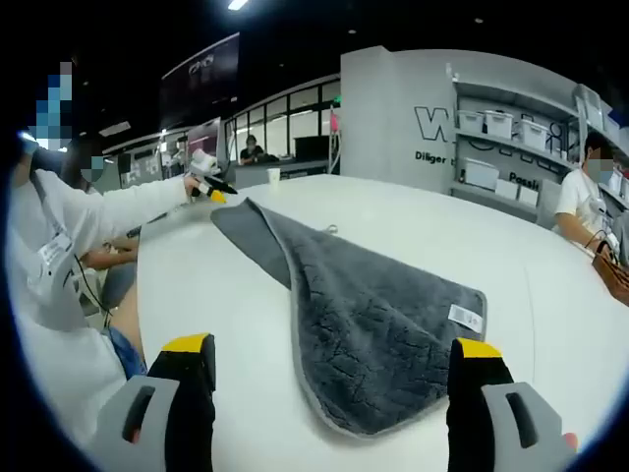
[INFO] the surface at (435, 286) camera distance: 0.28 metres
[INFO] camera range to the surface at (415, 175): 2.52 metres
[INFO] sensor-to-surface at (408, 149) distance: 2.44 metres
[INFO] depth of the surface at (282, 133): 4.54 metres
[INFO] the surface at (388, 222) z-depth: 0.54 metres
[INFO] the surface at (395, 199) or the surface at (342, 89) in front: the surface at (395, 199)
